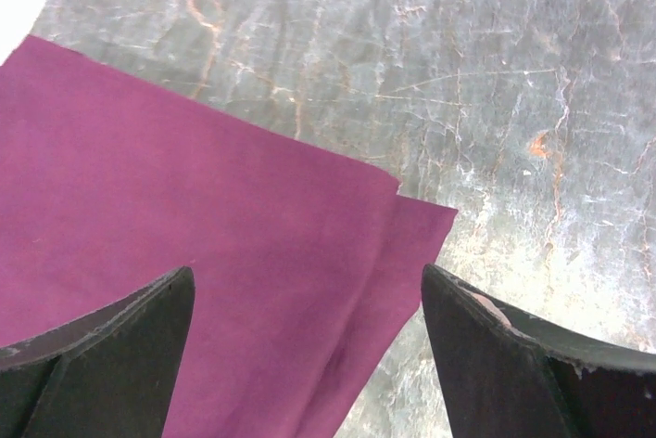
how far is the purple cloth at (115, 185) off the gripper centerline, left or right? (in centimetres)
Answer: Around 13.4 cm to the left.
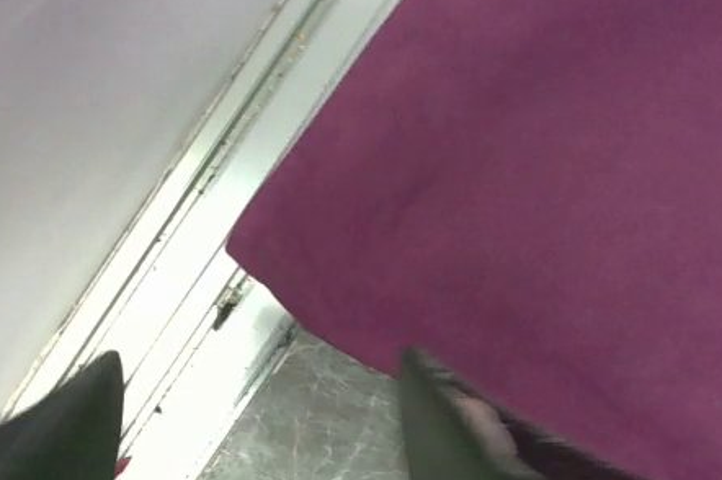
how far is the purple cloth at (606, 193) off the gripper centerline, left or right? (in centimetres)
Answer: Around 11.6 cm to the right.
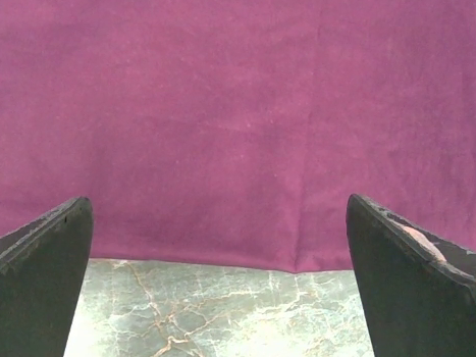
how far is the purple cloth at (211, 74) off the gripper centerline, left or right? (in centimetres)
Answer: Around 0.7 cm to the left.
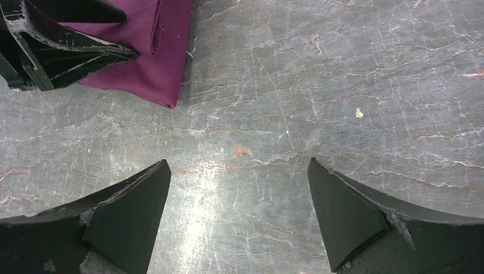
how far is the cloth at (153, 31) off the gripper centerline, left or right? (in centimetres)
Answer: Around 8.0 cm to the left.
